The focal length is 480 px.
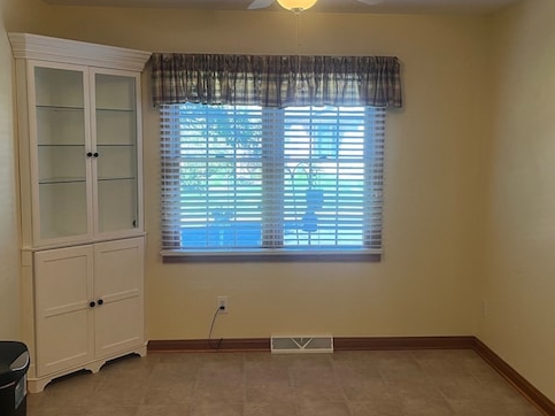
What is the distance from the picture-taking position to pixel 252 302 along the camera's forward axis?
365 centimetres

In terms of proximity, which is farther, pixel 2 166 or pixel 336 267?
pixel 336 267

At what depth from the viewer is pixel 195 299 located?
11.9 ft

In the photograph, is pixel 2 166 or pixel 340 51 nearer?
pixel 2 166

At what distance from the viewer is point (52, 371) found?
10.1 feet

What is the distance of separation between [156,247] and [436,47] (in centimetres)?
252

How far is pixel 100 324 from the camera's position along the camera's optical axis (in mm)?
3304

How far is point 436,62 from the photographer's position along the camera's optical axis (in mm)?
3519

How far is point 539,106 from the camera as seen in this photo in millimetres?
2884

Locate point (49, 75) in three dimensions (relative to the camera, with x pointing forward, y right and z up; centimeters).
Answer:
(302, -143, 84)

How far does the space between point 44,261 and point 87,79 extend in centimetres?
117

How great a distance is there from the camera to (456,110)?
11.7 ft

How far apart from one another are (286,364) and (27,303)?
5.73 ft

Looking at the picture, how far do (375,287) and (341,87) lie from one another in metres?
1.52

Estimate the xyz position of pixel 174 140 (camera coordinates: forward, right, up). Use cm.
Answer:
(345, -74, 48)

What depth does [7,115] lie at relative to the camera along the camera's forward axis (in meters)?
2.74

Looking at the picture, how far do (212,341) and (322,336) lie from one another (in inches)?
32.9

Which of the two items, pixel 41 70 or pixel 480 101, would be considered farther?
pixel 480 101

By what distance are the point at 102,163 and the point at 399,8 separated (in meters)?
2.30

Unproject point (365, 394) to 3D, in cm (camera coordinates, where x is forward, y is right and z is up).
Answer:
(305, 55, -117)

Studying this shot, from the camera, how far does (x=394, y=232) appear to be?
3.65 metres
